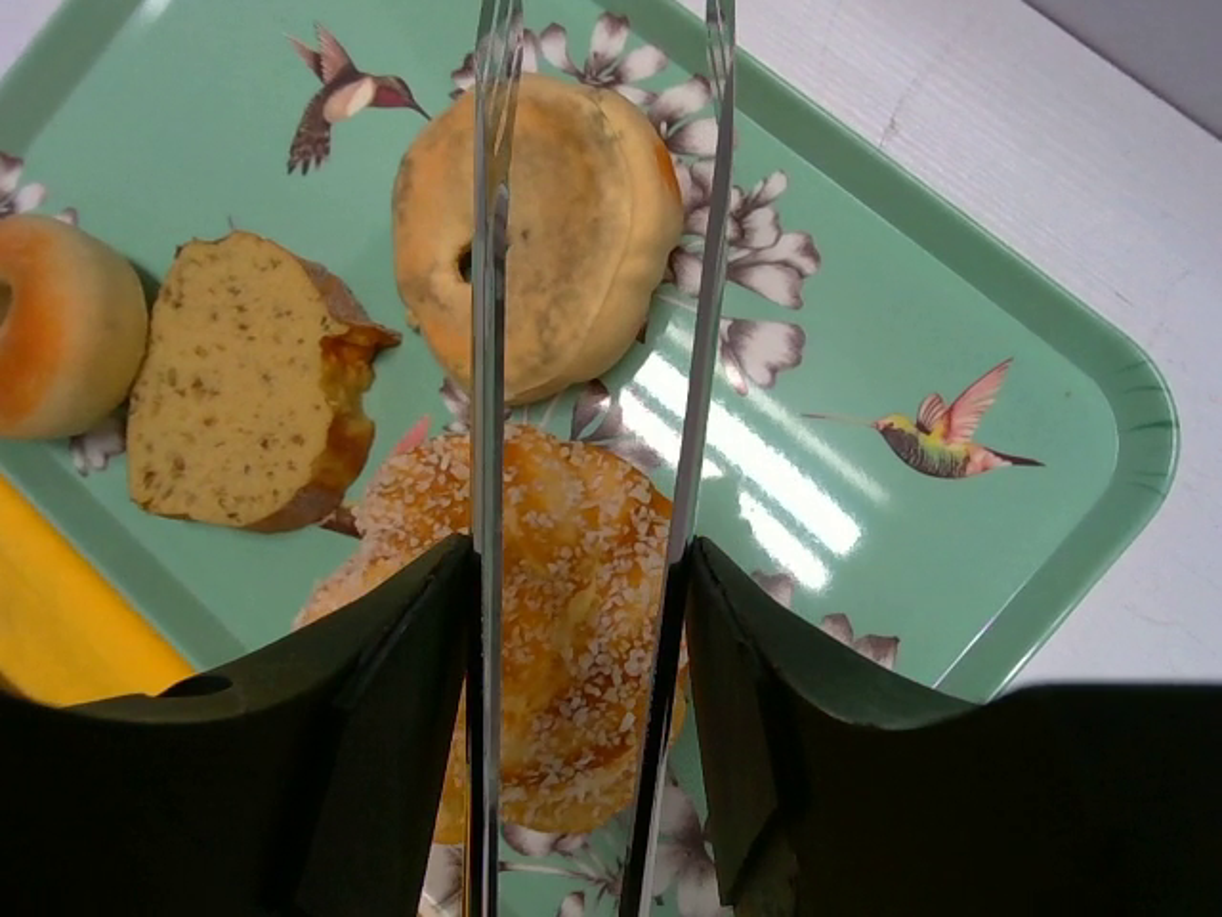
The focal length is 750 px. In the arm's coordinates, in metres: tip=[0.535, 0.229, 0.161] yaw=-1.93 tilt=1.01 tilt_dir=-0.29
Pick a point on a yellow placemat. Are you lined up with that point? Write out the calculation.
Yellow placemat: pixel (79, 644)
Where the gripper would land, going straight down: (606, 554)
Gap right in the picture ≈ -0.223 m
Gap up in the picture ≈ -0.038 m
Picture right, in the arm's axes = (cos(yaw), sin(yaw)) = (cos(-1.93), sin(-1.93)) = (-0.352, -0.936)
Picture up, in the arm's axes = (-sin(yaw), cos(yaw)) = (0.936, -0.352)
Move = gap right × picture right + gap up × picture up = -0.223 × (-0.352, -0.936) + (-0.038) × (0.936, -0.352) = (0.043, 0.222) m
New position = tip + move = (0.535, 0.229) + (0.043, 0.222) = (0.578, 0.451) m
Length of the move = √(0.043² + 0.222²) = 0.226 m
Lined up (within 0.02 m)? 0.226 ≥ 0.02, so no
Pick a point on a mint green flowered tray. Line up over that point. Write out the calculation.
Mint green flowered tray: pixel (936, 526)
Where the gripper would land, going straight down: (606, 554)
Gap right in the picture ≈ 0.108 m
Gap up in the picture ≈ 0.011 m
Picture right, in the arm's axes = (cos(yaw), sin(yaw)) = (cos(-1.93), sin(-1.93)) = (-0.352, -0.936)
Picture up, in the arm's axes = (-sin(yaw), cos(yaw)) = (0.936, -0.352)
Move = gap right × picture right + gap up × picture up = 0.108 × (-0.352, -0.936) + 0.011 × (0.936, -0.352) = (-0.028, -0.105) m
New position = tip + move = (0.535, 0.229) + (-0.028, -0.105) = (0.507, 0.124) m
Length of the move = √((-0.028)² + (-0.105)²) = 0.109 m
Already lined up (within 0.02 m)? 0.109 ≥ 0.02, so no
